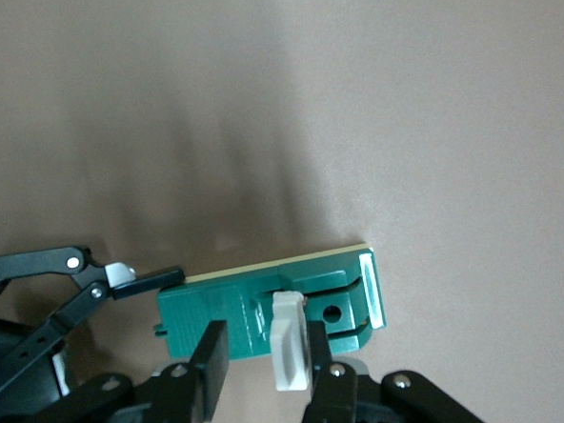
Between the switch at [289, 340] and the surface at [74, 164], what's the distance?
1) 0.254 meters
2) 0.168 meters
2) 0.168 meters
Could you work out the distance between the surface at [424, 171] and the surface at [438, 231]?
1) 0.074 meters
2) 0.019 meters
3) 0.038 meters
4) 0.145 meters
3) 0.038 meters
Ranking the switch at [289, 340] and the surface at [404, 30] by distance from the camera, which comes out farther?
1) the surface at [404, 30]
2) the switch at [289, 340]
1) the surface at [404, 30]
Find the real distance, not the image one, between the surface at [64, 343] and the surface at [243, 207].
1) 0.064 meters
2) 0.220 meters
3) 0.408 meters
4) 0.119 meters
4) 0.119 meters
